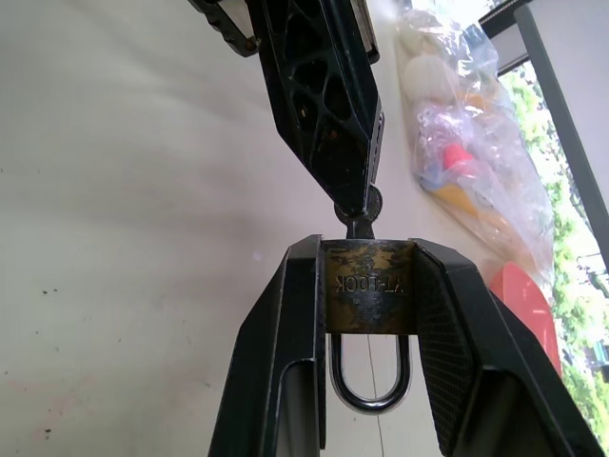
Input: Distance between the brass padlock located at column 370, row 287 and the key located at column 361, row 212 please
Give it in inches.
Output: 1.0
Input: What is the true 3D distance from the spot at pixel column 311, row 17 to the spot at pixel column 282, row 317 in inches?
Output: 2.9
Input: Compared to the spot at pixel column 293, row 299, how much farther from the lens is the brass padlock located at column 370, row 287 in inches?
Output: 0.9
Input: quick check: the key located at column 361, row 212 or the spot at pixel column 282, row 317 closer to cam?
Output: spot at pixel column 282, row 317
